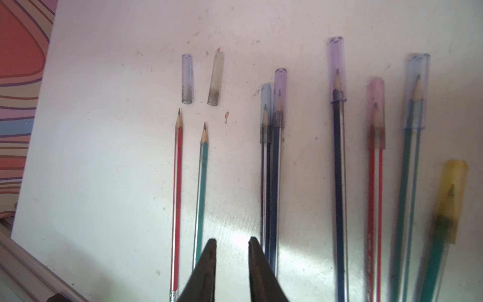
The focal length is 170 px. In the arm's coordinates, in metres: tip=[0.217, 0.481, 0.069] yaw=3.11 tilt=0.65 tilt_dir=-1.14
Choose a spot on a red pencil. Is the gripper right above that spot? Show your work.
Red pencil: at (178, 198)
Going straight down, the gripper lands at: (254, 219)
Error right in the picture ≈ -0.078 m
Error up in the picture ≈ 0.013 m
Picture right, in the arm's axes = (cos(yaw), sin(yaw)) = (cos(3.11), sin(3.11)) = (-1.000, 0.032)
Picture up, in the arm's axes = (-sin(yaw), cos(yaw)) = (-0.032, -1.000)
Move = error right × picture right + error up × picture up = -0.078 × (-1.000, 0.032) + 0.013 × (-0.032, -1.000) = (0.078, -0.015) m
New position = tip + move = (0.217, 0.481) + (0.078, -0.015) = (0.295, 0.466) m
Length of the move = √(0.078² + (-0.015)²) = 0.079 m
Lined up (within 0.02 m)? 0.079 ≥ 0.02, so no
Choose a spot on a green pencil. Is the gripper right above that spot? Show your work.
Green pencil: at (202, 182)
Going straight down, the gripper lands at: (254, 219)
Error right in the picture ≈ -0.052 m
Error up in the picture ≈ 0.028 m
Picture right, in the arm's axes = (cos(yaw), sin(yaw)) = (cos(3.11), sin(3.11)) = (-1.000, 0.032)
Picture up, in the arm's axes = (-sin(yaw), cos(yaw)) = (-0.032, -1.000)
Move = error right × picture right + error up × picture up = -0.052 × (-1.000, 0.032) + 0.028 × (-0.032, -1.000) = (0.051, -0.030) m
New position = tip + move = (0.217, 0.481) + (0.051, -0.030) = (0.268, 0.451) m
Length of the move = √(0.051² + (-0.030)²) = 0.059 m
Lined up (within 0.02 m)? 0.059 ≥ 0.02, so no
